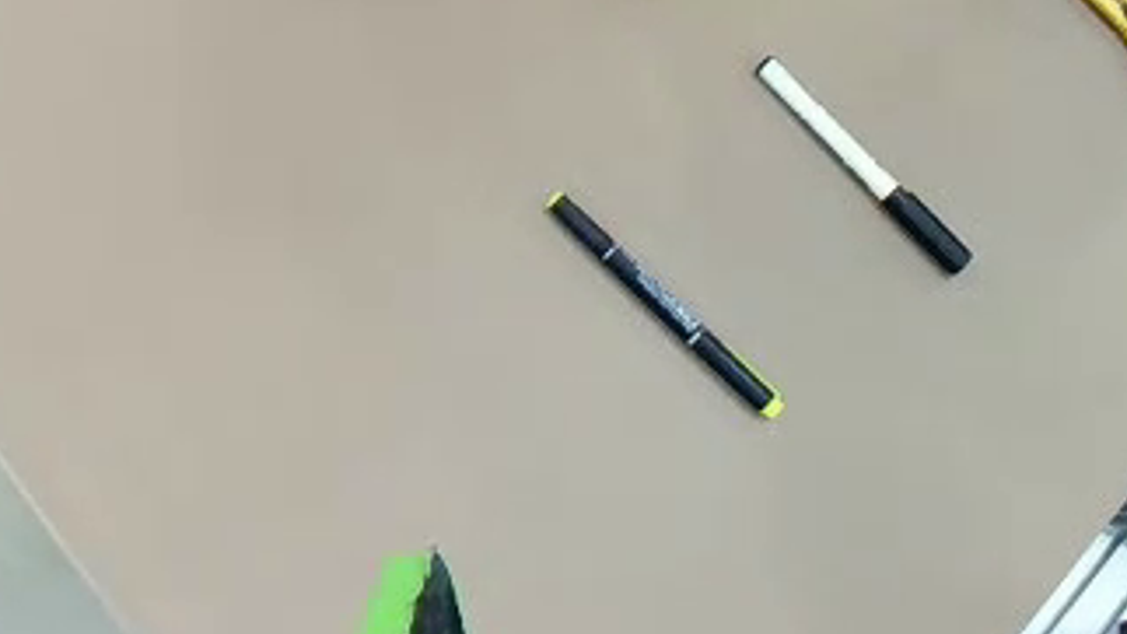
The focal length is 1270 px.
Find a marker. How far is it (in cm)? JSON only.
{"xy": [890, 194], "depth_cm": 59.7}
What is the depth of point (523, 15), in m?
0.58
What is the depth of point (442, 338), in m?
0.51
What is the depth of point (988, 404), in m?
0.58
